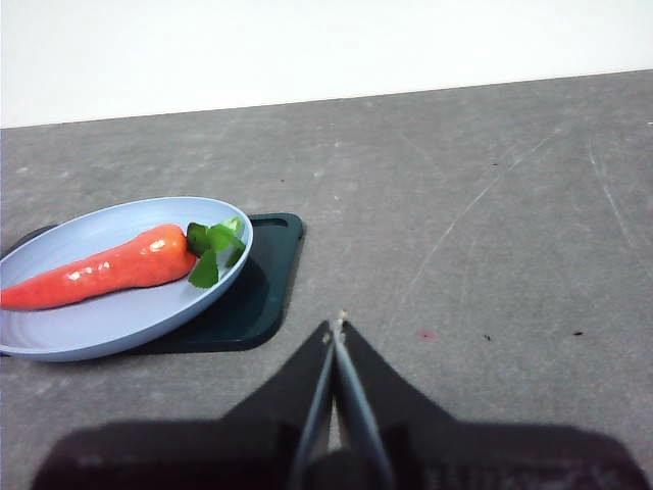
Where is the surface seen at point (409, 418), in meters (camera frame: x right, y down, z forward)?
(0.013, 0.030, 0.079)

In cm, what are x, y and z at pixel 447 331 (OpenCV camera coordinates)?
(7.1, 5.5, 29.1)

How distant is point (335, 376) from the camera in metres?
0.114

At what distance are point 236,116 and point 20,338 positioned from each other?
1.594 feet

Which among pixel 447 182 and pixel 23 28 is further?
pixel 23 28

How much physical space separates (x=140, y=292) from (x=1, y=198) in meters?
0.330

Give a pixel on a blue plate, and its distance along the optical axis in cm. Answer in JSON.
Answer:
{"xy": [92, 323], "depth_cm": 32.1}

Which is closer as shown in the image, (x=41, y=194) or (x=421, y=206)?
(x=421, y=206)

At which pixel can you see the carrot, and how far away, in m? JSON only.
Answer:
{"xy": [103, 272], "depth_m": 0.329}

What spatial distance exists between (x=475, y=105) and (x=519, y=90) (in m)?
0.089

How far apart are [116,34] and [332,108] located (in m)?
0.347

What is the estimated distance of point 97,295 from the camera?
34.4cm

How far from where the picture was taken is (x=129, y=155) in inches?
24.32

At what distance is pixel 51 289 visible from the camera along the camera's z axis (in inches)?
12.74

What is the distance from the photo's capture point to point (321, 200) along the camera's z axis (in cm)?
45.6

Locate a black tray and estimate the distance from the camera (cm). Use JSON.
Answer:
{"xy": [266, 276], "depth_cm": 35.2}

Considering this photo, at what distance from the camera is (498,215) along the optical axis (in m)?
0.396

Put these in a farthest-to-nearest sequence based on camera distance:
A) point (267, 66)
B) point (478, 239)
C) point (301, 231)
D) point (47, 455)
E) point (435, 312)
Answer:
point (267, 66), point (301, 231), point (478, 239), point (435, 312), point (47, 455)

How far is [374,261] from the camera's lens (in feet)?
1.184

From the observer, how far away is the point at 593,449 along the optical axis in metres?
0.054
